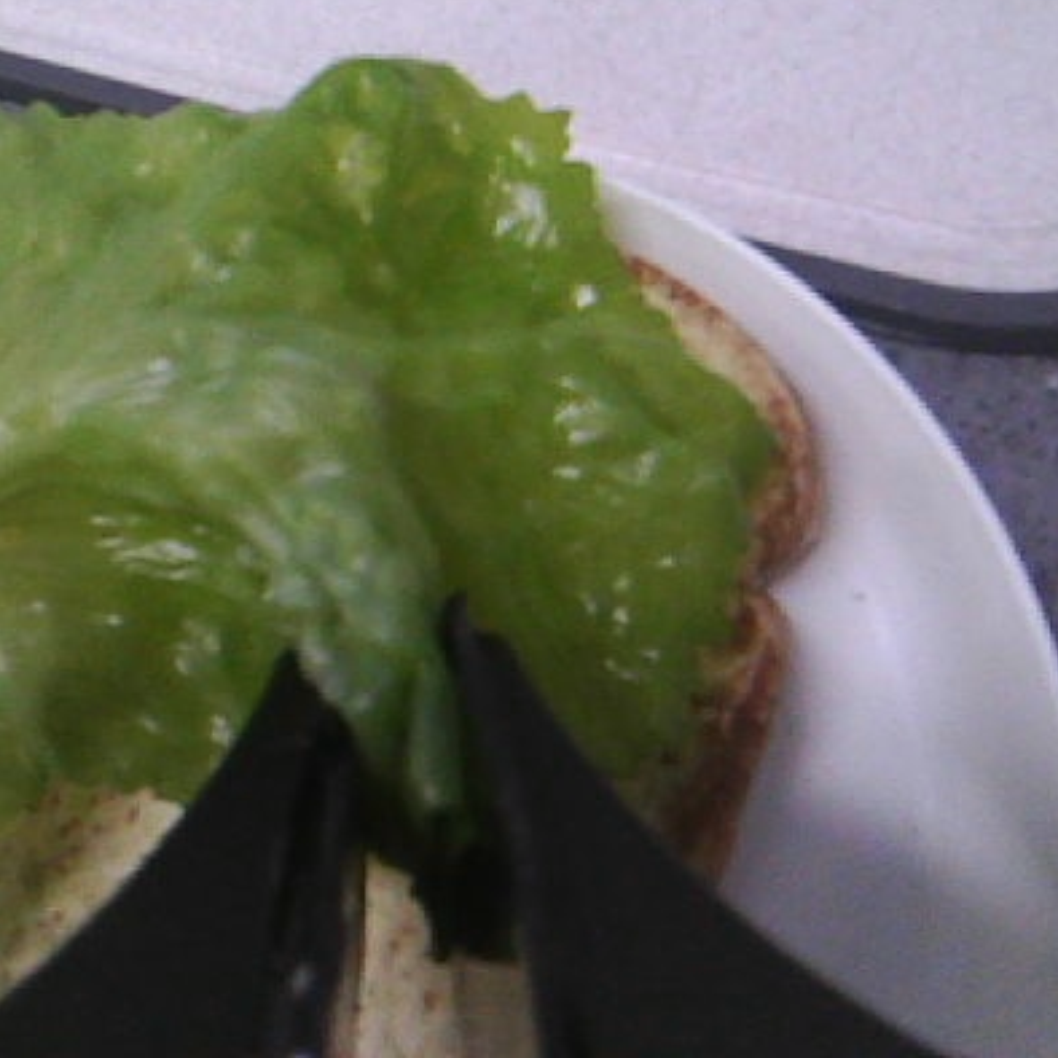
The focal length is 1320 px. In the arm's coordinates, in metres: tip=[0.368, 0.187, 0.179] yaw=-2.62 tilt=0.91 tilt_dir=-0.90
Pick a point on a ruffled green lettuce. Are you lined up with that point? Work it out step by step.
Ruffled green lettuce: at (191, 388)
Where the gripper would land if lowered vertically: (407, 745)
Gap right in the image ≈ -0.016 m
Gap up in the image ≈ 0.030 m
Image right, in the arm's axes = (cos(yaw), sin(yaw)) = (cos(-2.62), sin(-2.62)) = (-0.867, -0.498)
Image up, in the arm's axes = (-sin(yaw), cos(yaw)) = (0.498, -0.867)
Move = gap right · image right + gap up · image up = -0.016 · (-0.867, -0.498) + 0.030 · (0.498, -0.867) = (0.029, -0.018) m
Goal = tip + move = (0.368, 0.187) + (0.029, -0.018) = (0.397, 0.169) m
Length of the move = √(0.029² + (-0.018)²) = 0.034 m
Lined up (within 0.02 m)? 0.034 ≥ 0.02, so no
